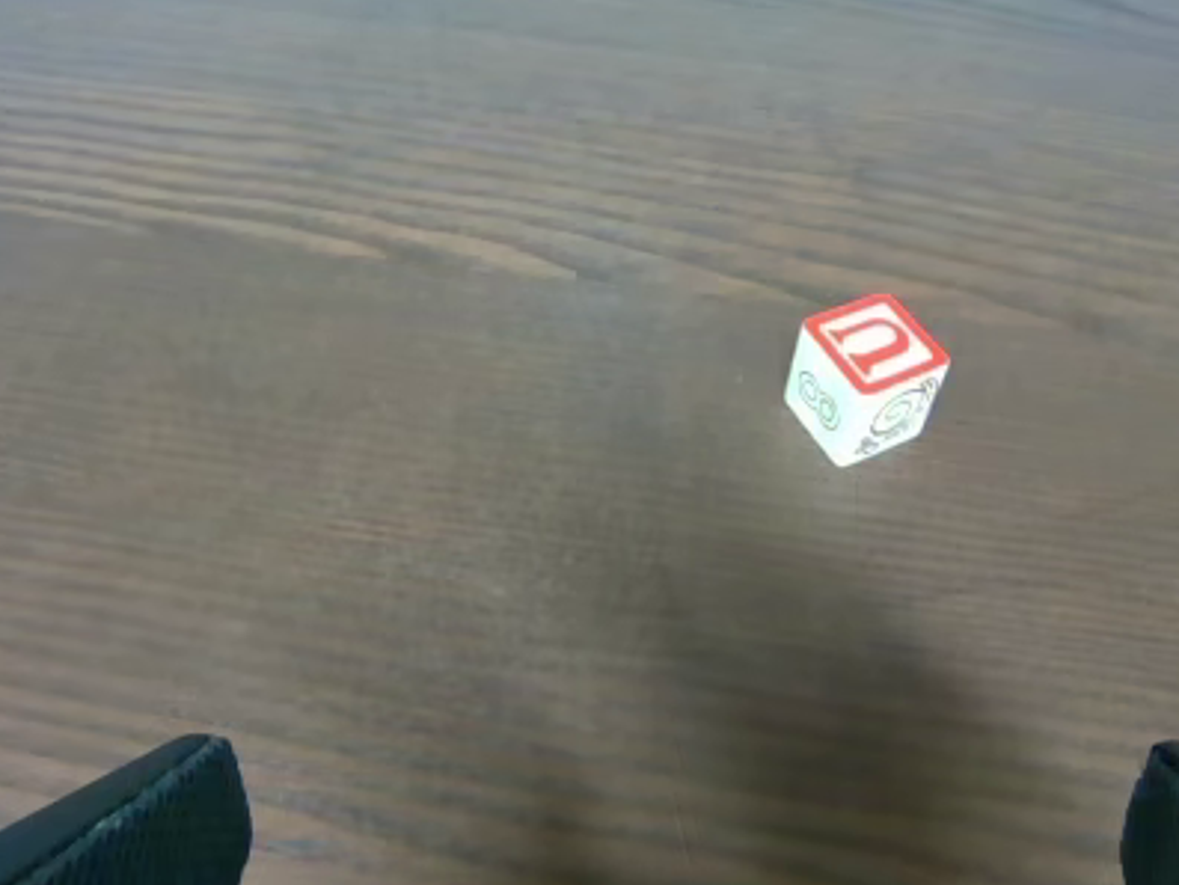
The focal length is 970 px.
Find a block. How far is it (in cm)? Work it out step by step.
Location: (871, 360)
Edge pixels: (802, 423), (921, 330)
Size in pixels = √((921 − 802)² + (423 − 330)²) = 151 px
Physical size ≈ 4.1 cm
Distance from the camera = focal length × physical size / size in pixels = 970 × 4.1 / 151 = 26.3 cm
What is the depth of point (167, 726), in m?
0.209
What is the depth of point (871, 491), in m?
0.264
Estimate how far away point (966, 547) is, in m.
0.254
